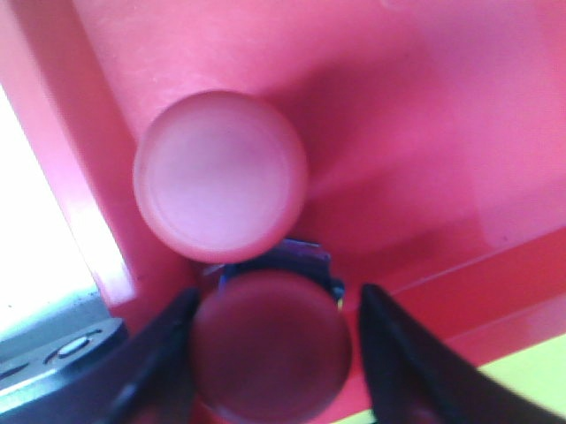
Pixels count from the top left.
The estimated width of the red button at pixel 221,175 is 3.8 centimetres.
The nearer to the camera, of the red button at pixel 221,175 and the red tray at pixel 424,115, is the red button.
